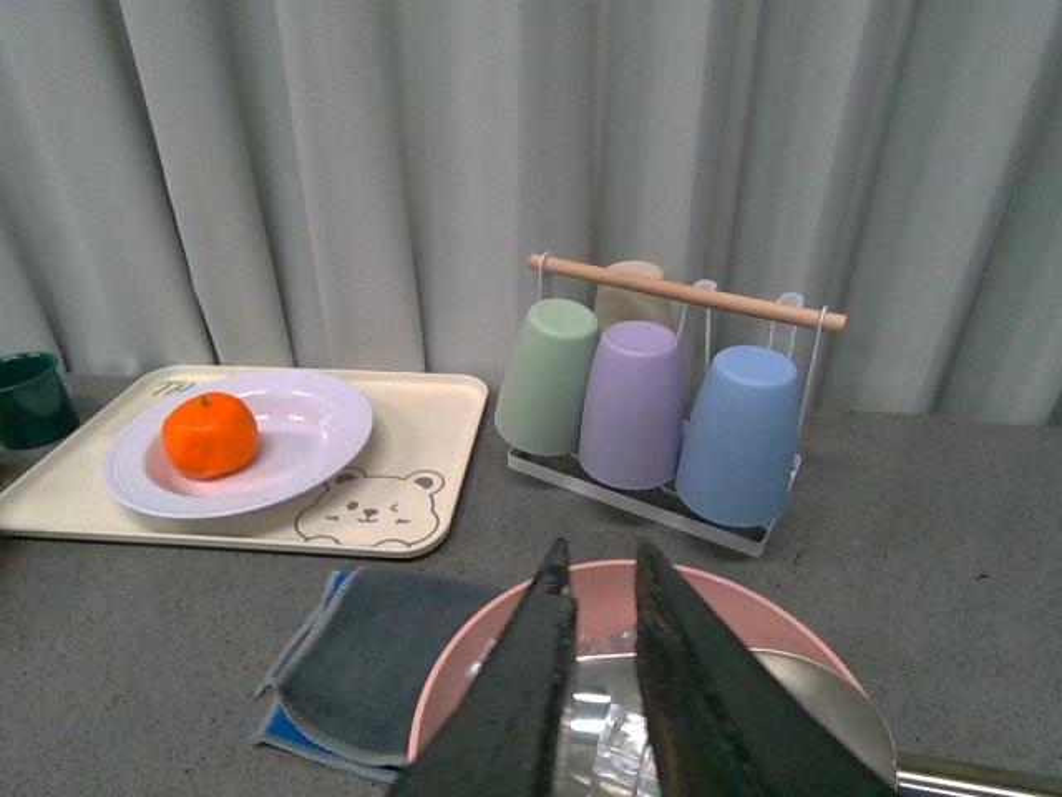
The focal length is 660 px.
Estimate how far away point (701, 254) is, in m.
0.633
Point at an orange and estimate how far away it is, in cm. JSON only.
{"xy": [209, 434], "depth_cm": 55.9}
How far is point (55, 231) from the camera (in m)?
0.686
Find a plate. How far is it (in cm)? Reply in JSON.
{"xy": [307, 434], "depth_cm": 64.4}
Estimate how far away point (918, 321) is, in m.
0.645
